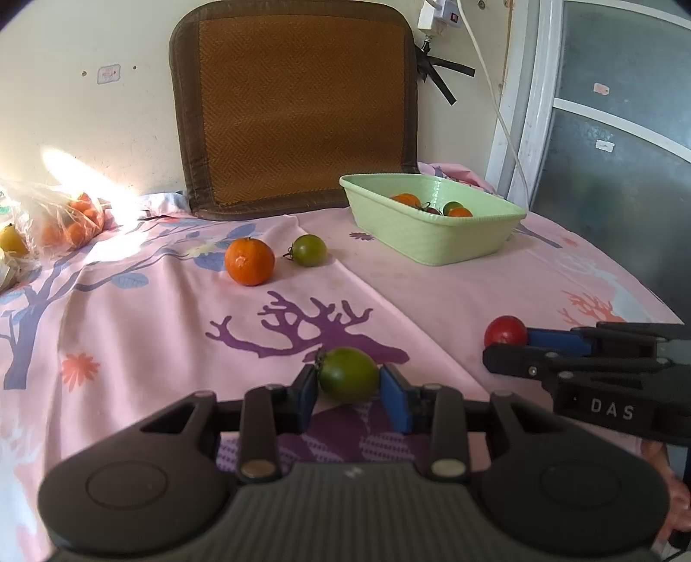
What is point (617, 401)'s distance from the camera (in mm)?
96

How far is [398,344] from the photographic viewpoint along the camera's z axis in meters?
0.200

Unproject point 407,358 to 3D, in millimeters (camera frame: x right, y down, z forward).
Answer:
(33, 37, 190)

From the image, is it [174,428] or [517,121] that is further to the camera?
[517,121]

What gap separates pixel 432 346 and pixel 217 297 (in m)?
0.155

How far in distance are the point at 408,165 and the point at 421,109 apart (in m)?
0.117

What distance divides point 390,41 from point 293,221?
35.4 cm

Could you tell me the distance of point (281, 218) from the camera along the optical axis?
375mm

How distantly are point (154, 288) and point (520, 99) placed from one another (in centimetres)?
76.7

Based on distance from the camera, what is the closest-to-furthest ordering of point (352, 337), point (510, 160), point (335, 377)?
point (335, 377)
point (352, 337)
point (510, 160)

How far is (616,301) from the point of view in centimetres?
28.8

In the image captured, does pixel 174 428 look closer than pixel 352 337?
Yes

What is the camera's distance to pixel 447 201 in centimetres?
41.7

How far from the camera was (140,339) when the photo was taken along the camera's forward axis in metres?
0.173

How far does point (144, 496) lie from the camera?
42 millimetres

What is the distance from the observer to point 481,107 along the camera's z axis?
57.7 centimetres

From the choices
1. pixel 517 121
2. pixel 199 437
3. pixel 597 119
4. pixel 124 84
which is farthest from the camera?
pixel 517 121

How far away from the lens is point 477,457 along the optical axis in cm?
13.5

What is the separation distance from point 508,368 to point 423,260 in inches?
5.84

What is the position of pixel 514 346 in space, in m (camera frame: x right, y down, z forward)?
(0.092, 0.028, 0.167)

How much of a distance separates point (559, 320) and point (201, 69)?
1.663 feet

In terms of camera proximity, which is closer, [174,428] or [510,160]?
[174,428]

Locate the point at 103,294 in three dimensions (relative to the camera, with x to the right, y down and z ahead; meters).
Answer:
(-0.205, -0.003, 0.205)
